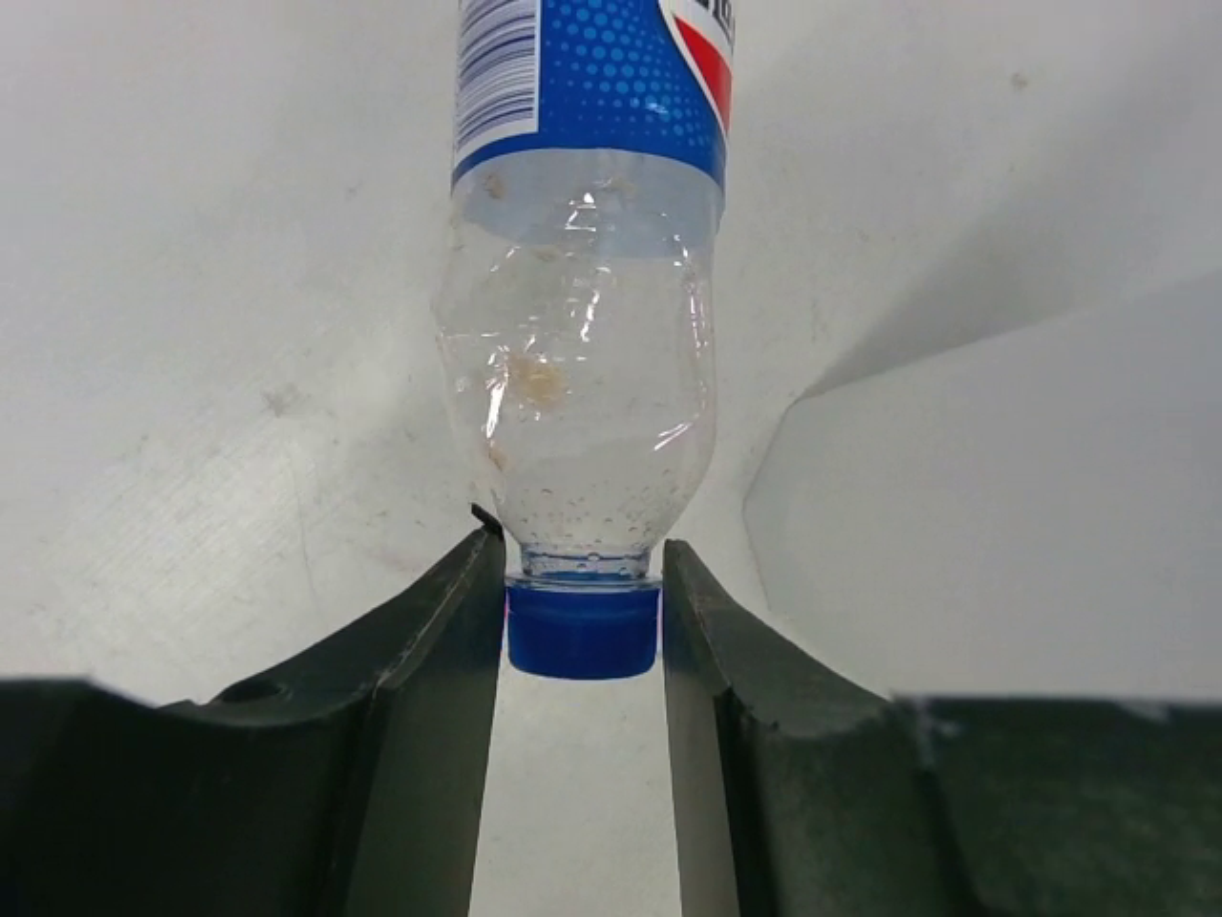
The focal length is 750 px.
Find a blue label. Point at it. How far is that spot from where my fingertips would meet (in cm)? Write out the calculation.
Where the fingertips would meet: at (581, 553), depth ≈ 14.9 cm
Blue label: at (558, 75), depth ≈ 12.2 cm
Ahead = object depth − fingertip depth = 12.2 − 14.9 = -2.7 cm
Right of the fingertips ≈ -0.3 cm
Down from the fingertips ≈ -8.1 cm
Distance = √(ahead² + right² + down²) = √((-2.7)² + (-0.3)² + (-8.1)²) = 8.5 cm
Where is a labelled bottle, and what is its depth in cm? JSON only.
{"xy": [592, 109], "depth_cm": 12.1}
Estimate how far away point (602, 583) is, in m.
0.127
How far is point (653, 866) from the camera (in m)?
0.399
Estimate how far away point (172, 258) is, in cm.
31.9
